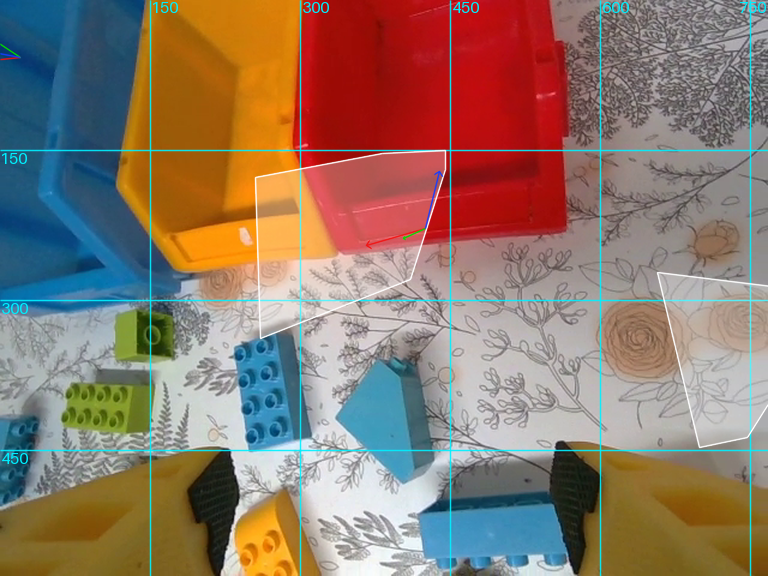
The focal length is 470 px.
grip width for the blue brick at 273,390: 0.036 m
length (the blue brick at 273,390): 0.062 m
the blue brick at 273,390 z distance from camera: 0.270 m
